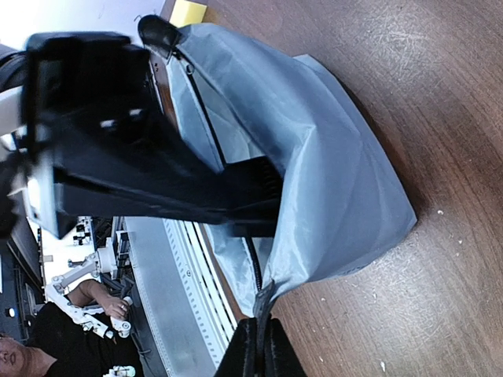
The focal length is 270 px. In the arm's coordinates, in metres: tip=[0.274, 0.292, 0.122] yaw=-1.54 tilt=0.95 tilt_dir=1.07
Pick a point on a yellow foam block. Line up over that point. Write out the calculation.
Yellow foam block: at (187, 12)
Where the gripper would land: (384, 266)
Gap right in the picture ≈ -0.241 m
Gap up in the picture ≈ 0.321 m
Picture right, in the arm's axes = (cos(yaw), sin(yaw)) = (cos(-1.54), sin(-1.54)) = (0.031, -1.000)
Picture up, in the arm's axes = (-sin(yaw), cos(yaw)) = (1.000, 0.031)
Move = gap right × picture right + gap up × picture up = -0.241 × (0.031, -1.000) + 0.321 × (1.000, 0.031) = (0.314, 0.251) m
Goal = tip + move = (0.274, 0.292) + (0.314, 0.251) = (0.588, 0.543) m
Distance to move = √(0.314² + 0.251²) = 0.402 m
Lined up to begin with (within 0.02 m)? 0.402 ≥ 0.02, so no
